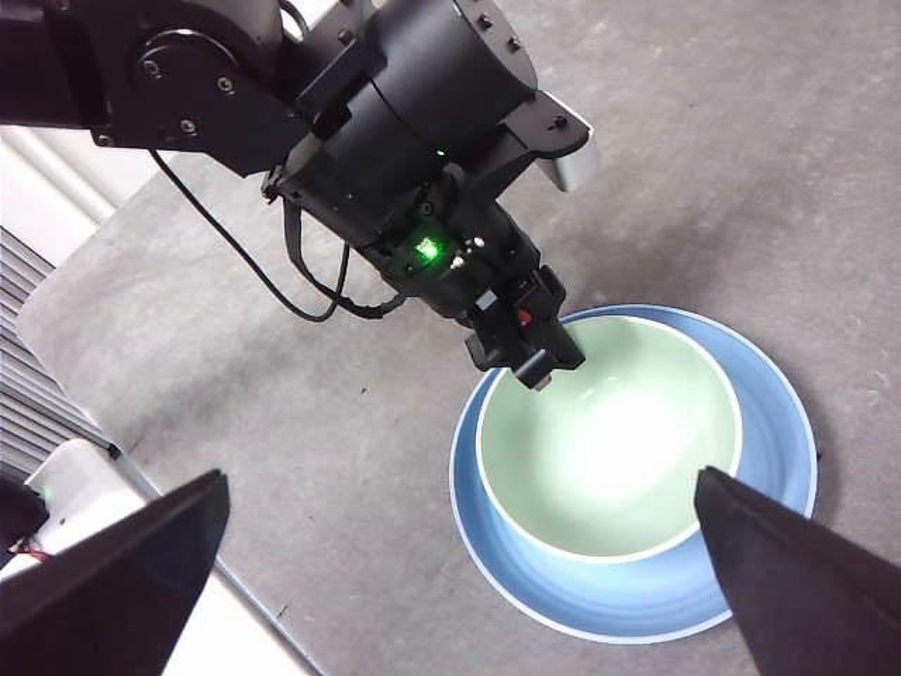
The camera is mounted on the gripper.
<question>For the slowest grab of the green bowl located at column 593, row 458, should the gripper parked at the left or right edge of the picture be used?</question>
<answer>left</answer>
<question>Compared with the spot now at the image centre, does the blue plate located at column 665, row 597 slip out of the picture earlier or later when the camera turns right?</question>
<answer>later</answer>
